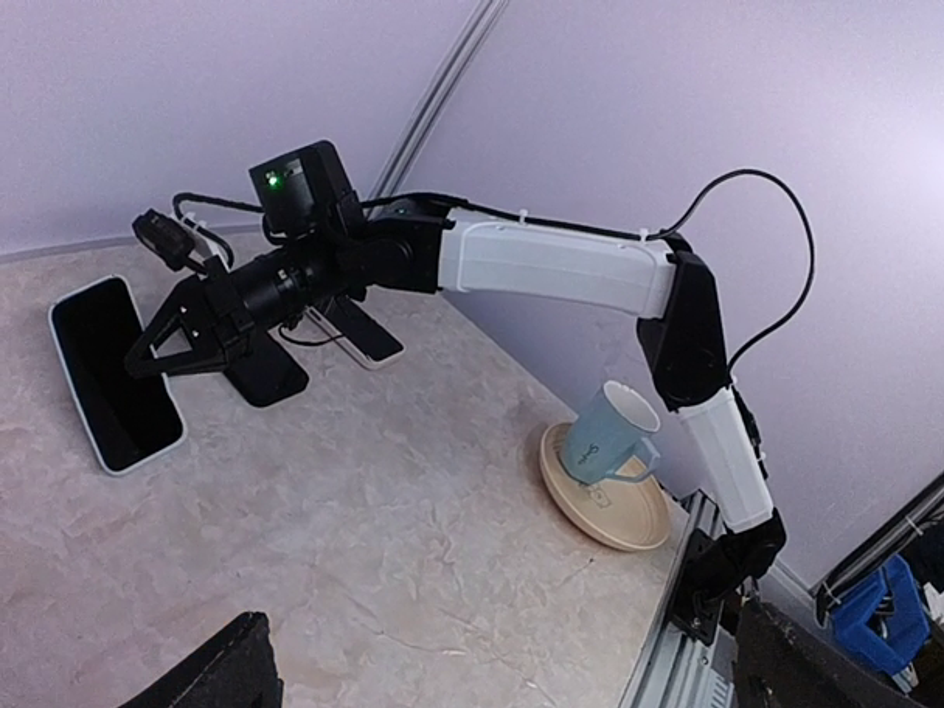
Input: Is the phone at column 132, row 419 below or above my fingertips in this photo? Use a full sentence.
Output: The phone at column 132, row 419 appears above the fingertips in the photo.
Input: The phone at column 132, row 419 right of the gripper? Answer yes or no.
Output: no
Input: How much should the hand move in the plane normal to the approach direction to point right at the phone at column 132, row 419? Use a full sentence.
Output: Move the gripper 10.9 in to the left and 3.9 in down.
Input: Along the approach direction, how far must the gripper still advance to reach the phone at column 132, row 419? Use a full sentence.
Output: Projected onto the approach axis, the distance from the fingertips to the phone at column 132, row 419 comes to 9.4 in.
